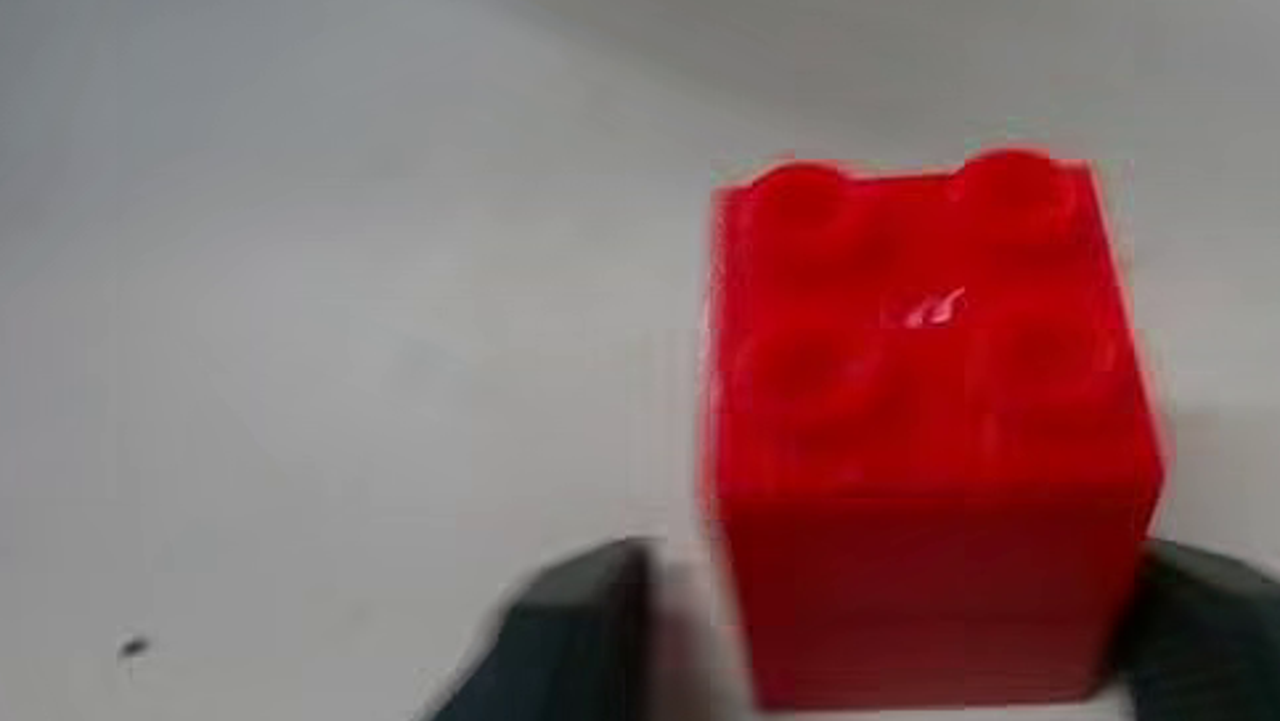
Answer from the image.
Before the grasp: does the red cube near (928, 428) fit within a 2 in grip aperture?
Yes
